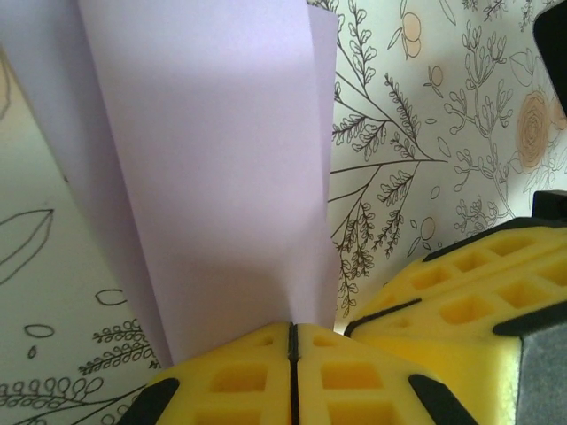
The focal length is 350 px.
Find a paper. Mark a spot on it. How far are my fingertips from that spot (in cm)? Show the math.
Where the fingertips would meet: at (293, 339), depth: about 9.4 cm
Paper: at (211, 102), depth: about 6.8 cm
Ahead = object depth - fingertip depth = 6.8 - 9.4 = -2.6 cm
Right of the fingertips: about -1.7 cm
Down from the fingertips: about -5.6 cm
Distance = sqrt(ahead^2 + right^2 + down^2) = sqrt((-2.6)^2 + (-1.7)^2 + (-5.6)^2) = 6.4 cm
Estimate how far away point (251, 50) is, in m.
0.070
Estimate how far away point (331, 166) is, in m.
0.098
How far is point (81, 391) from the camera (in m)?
0.067
